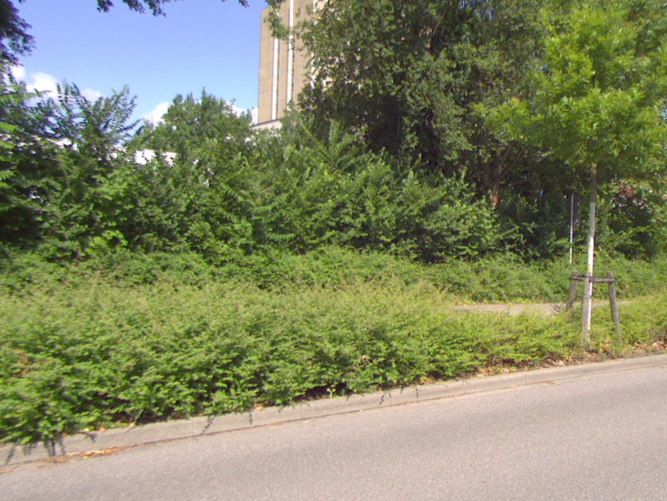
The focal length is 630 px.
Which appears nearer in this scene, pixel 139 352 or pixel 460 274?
pixel 139 352

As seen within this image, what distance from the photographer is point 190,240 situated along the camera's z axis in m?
12.7

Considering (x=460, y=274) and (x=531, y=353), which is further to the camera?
(x=460, y=274)

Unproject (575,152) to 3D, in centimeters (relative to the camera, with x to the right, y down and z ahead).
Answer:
(368, -143, 927)

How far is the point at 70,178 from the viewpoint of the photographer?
1139cm

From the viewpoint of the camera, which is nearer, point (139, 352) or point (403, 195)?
point (139, 352)

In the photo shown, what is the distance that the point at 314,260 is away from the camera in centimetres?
1352

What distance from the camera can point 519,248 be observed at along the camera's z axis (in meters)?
18.6

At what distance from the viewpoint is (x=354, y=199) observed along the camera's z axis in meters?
15.5

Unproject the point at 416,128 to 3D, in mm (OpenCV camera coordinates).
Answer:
(2454, -3431, 18297)

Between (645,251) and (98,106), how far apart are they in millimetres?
18205

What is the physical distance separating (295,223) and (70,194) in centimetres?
433

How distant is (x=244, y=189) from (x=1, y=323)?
8807 mm

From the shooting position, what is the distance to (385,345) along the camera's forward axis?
6.38 metres

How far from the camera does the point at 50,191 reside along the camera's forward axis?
37.5 ft

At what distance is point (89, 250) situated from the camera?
11302 mm

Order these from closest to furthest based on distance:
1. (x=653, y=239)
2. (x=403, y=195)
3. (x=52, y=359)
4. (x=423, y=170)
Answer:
(x=52, y=359) → (x=403, y=195) → (x=423, y=170) → (x=653, y=239)

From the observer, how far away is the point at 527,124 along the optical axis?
9.32 meters

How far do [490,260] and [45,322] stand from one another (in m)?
13.9

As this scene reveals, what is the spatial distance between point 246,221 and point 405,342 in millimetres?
7158

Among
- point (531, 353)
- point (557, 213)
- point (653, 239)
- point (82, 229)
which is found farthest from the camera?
point (653, 239)

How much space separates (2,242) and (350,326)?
7.63 metres

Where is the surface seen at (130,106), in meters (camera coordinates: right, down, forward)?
(-3.98, -2.72, 12.89)
